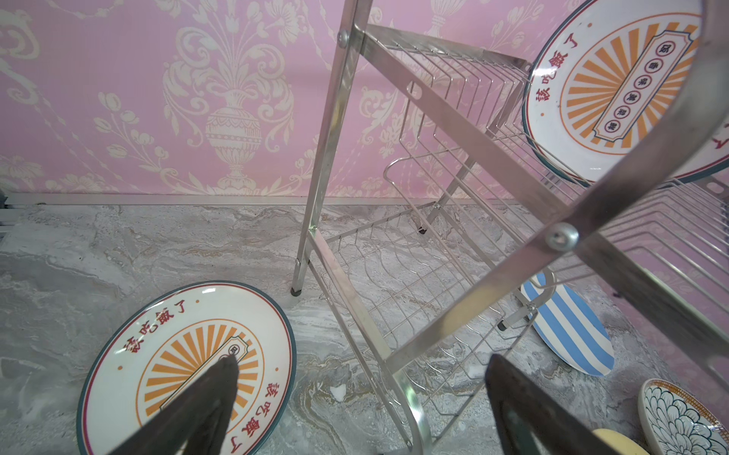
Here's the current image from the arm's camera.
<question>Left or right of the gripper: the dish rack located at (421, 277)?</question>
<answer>To center on the dish rack located at (421, 277), the arm must translate right.</answer>
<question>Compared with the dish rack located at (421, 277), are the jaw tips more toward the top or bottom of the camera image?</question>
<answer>The jaw tips are closer to the bottom edge than the dish rack located at (421, 277).</answer>
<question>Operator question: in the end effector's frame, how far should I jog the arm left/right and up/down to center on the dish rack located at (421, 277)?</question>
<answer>The in-plane displacement from the gripper axis to the dish rack located at (421, 277) amounts to 11.6 cm right and 22.1 cm down.</answer>
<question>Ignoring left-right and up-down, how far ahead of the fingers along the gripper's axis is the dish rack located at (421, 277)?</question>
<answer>For the fingertips to be even with the dish rack located at (421, 277), the arm must advance 33.4 cm.</answer>
